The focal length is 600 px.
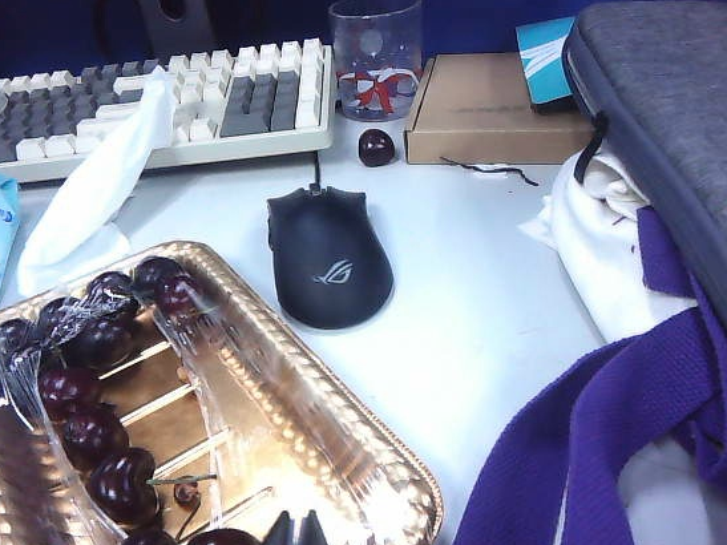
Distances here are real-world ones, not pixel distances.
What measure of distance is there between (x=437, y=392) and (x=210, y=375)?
0.361ft

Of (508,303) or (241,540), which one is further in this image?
(508,303)

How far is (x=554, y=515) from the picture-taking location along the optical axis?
224 mm

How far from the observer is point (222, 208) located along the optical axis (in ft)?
1.42

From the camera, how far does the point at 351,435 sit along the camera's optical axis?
0.24m

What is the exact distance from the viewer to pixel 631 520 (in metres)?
0.23

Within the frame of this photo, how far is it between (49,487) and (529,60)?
1.360 ft

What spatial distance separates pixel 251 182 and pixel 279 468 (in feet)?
0.85

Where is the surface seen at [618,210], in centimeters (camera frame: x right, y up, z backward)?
(12.3, 3.0, -29.5)

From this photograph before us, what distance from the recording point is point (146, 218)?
428mm

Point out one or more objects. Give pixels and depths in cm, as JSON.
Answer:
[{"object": "cherry tray", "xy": [173, 414], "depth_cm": 27.9}, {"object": "black mouse", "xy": [330, 258], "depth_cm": 31.9}, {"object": "purple strap", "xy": [612, 408], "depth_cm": 21.5}]

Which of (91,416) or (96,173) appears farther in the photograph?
(96,173)

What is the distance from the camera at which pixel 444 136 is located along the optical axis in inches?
17.47

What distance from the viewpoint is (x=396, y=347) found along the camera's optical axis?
30.6 cm

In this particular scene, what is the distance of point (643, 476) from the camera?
23.8cm

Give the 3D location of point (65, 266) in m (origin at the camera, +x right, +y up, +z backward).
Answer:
(-0.192, 0.004, -0.388)

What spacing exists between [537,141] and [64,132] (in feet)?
1.19

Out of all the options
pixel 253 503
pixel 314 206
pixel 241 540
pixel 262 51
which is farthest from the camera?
pixel 262 51
